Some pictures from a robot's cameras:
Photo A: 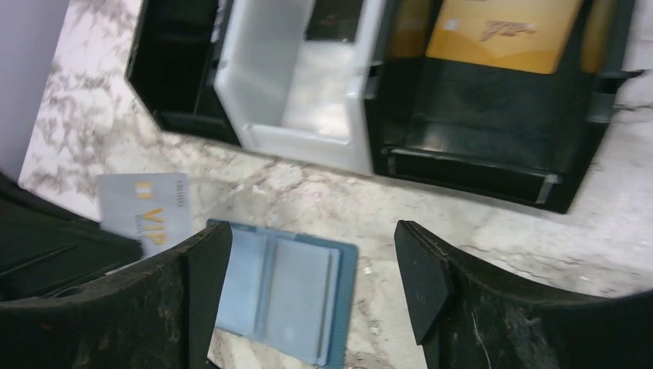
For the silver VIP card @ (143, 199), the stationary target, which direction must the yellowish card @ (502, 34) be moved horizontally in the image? Left.
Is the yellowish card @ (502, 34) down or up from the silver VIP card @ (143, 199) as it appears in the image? Up.
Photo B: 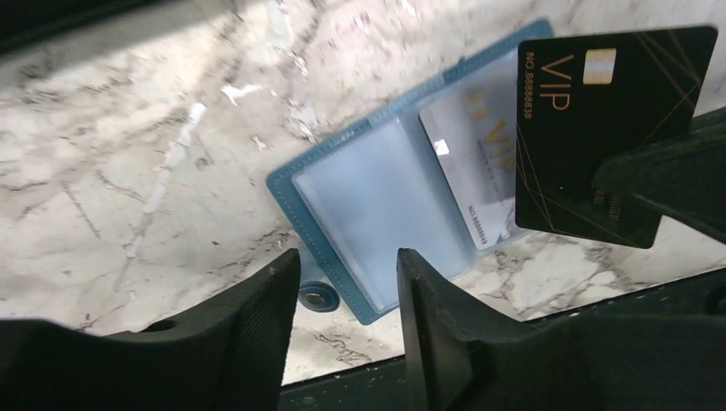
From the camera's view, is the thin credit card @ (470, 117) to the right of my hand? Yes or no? Yes.
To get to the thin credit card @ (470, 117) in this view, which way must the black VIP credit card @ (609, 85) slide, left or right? Left.
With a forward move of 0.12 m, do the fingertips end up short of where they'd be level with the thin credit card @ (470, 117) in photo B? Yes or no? No.
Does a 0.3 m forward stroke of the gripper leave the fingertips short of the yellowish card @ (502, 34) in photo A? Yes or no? No.
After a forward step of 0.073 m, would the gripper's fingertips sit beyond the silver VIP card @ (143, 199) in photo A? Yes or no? Yes.
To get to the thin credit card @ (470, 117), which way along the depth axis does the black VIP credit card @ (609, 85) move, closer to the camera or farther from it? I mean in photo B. Farther.
